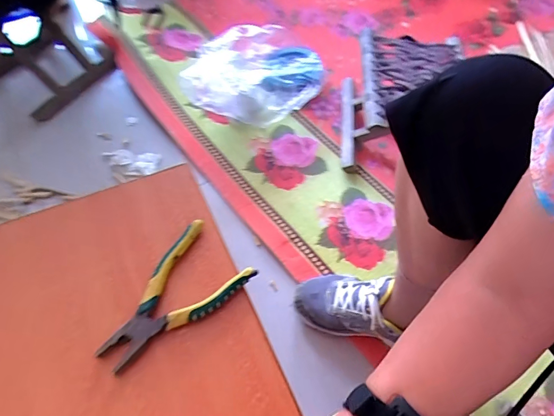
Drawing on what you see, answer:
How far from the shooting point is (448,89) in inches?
12.93

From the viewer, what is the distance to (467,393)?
288mm

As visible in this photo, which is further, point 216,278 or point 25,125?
point 25,125

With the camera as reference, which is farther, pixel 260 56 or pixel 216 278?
pixel 260 56

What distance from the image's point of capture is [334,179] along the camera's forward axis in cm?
81.5

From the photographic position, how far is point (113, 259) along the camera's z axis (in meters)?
0.48

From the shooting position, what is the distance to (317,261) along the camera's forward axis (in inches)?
28.40

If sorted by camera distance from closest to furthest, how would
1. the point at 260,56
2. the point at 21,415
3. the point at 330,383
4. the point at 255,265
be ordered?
the point at 21,415
the point at 330,383
the point at 255,265
the point at 260,56

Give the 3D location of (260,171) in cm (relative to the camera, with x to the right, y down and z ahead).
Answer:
(-3.4, -7.7, 81.7)

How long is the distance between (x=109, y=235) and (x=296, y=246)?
353mm

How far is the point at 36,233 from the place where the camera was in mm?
483

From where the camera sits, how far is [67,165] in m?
0.82

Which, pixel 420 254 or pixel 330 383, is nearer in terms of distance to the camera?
pixel 420 254

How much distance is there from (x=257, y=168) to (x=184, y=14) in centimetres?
47.2

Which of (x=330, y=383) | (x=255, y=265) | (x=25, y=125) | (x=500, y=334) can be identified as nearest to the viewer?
(x=500, y=334)

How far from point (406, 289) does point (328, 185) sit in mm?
322

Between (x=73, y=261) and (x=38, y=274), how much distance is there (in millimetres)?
44

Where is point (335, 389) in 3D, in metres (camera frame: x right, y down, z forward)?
(0.094, 0.292, 0.625)

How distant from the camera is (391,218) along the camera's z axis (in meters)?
0.78

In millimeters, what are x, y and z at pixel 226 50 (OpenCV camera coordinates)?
(-111, -346, 856)

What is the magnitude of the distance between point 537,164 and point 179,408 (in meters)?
0.38

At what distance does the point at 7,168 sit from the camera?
2.647ft

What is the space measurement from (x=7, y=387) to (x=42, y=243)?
0.526 ft
